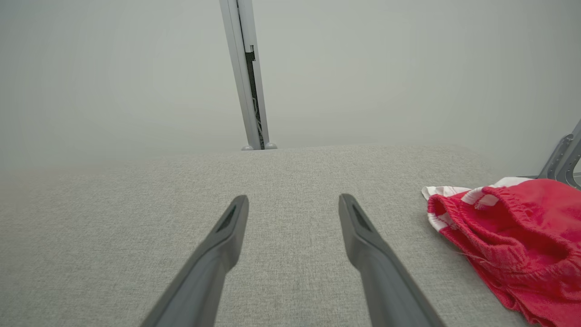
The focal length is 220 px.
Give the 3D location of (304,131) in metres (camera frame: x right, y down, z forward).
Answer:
(0.042, -0.148, 0.673)

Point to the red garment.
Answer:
(520, 236)

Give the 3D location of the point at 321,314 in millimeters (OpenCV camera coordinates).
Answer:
(23, 96, 160)

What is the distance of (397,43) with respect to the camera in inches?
21.00

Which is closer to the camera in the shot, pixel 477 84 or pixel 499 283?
pixel 499 283

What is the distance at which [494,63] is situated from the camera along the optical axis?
1.793 feet

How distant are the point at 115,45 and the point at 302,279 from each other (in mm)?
683

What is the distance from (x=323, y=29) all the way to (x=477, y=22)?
0.360 meters

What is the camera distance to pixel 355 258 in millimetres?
84

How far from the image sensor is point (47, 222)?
0.252 metres

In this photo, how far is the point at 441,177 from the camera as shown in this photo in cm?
29.2

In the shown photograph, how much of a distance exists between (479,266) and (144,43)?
731mm

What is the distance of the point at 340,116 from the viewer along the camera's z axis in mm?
641

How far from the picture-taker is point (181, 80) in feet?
1.889

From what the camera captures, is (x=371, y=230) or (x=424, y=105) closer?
(x=371, y=230)

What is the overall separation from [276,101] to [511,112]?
2.203ft

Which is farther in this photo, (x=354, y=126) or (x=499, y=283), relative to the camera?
(x=354, y=126)

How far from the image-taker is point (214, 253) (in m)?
0.074
